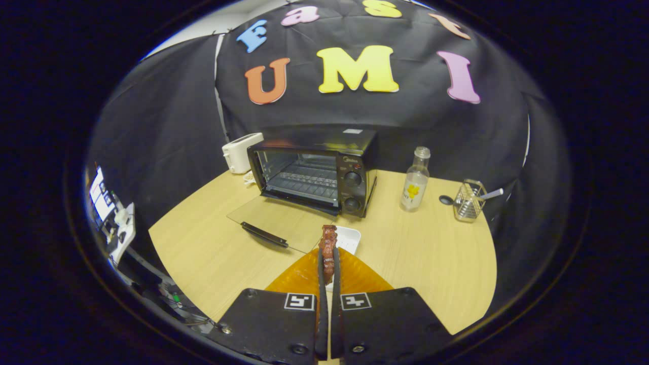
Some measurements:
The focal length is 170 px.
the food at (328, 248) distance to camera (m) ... 0.135
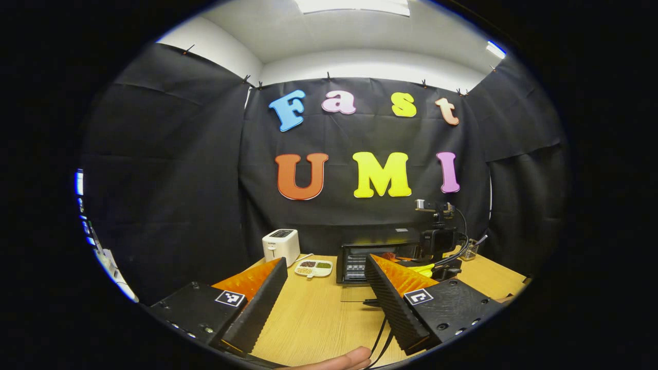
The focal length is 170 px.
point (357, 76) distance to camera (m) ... 1.019
